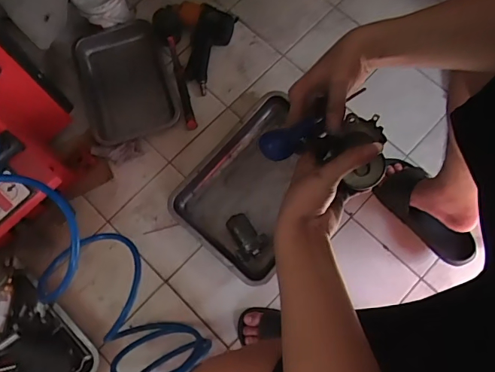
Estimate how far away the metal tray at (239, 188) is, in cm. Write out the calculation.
Opposite edges: (286, 95), (173, 217)
Physical span ~ 38.3 cm
Apparent span = sqrt((286 - 173)**2 + (217 - 95)**2) = 166 px
Focal length ~ 440 px
Distance = focal length * physical span / apparent span = 440 * 38.3 / 166 = 101.5 cm
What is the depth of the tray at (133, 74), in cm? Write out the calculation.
Opposite edges: (106, 28), (142, 137)
Physical span ~ 28.4 cm
Apparent span = sqrt((142 - 106)**2 + (137 - 28)**2) = 115 px
Distance = focal length * physical span / apparent span = 440 * 28.4 / 115 = 108.7 cm
